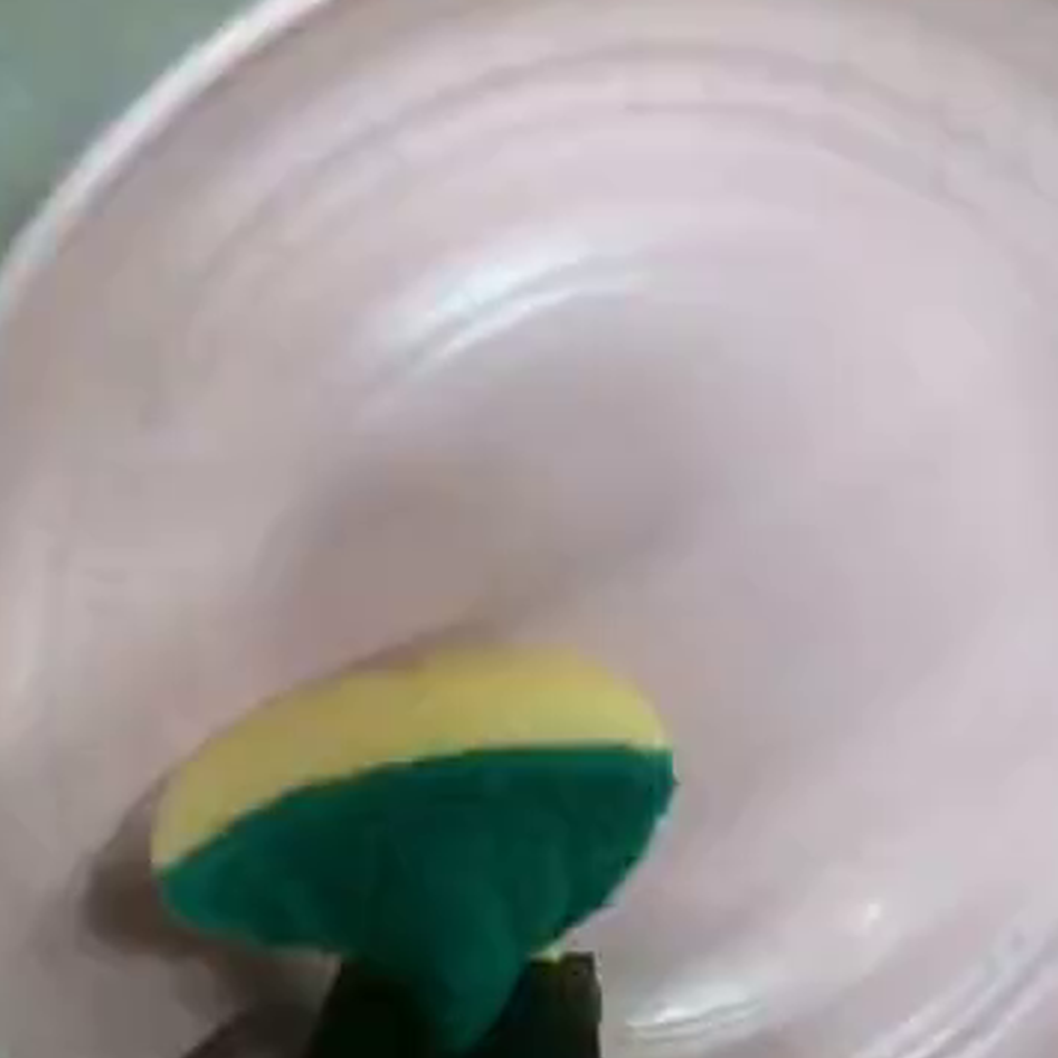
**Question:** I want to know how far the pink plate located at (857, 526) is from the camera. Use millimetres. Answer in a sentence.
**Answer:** The pink plate located at (857, 526) sits 165 millimetres from the camera.

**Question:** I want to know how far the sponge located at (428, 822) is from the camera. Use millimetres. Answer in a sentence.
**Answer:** The sponge located at (428, 822) sits 141 millimetres from the camera.

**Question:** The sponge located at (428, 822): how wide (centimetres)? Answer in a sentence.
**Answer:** The width of the sponge located at (428, 822) is 5.3 centimetres.

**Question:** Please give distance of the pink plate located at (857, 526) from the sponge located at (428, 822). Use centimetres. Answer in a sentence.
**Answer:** The vector from the pink plate located at (857, 526) to the sponge located at (428, 822) has a length of 7.5 centimetres.

